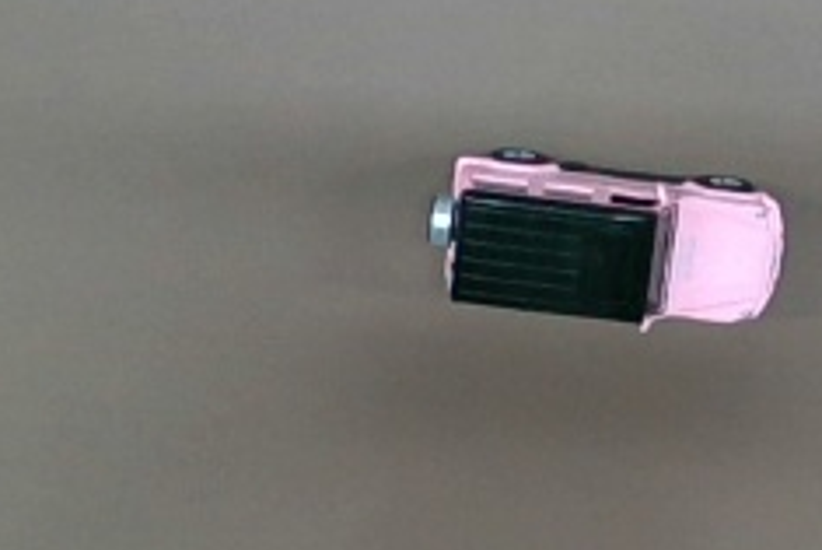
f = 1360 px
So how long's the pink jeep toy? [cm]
13.0 cm.

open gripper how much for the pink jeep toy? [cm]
5.3 cm.

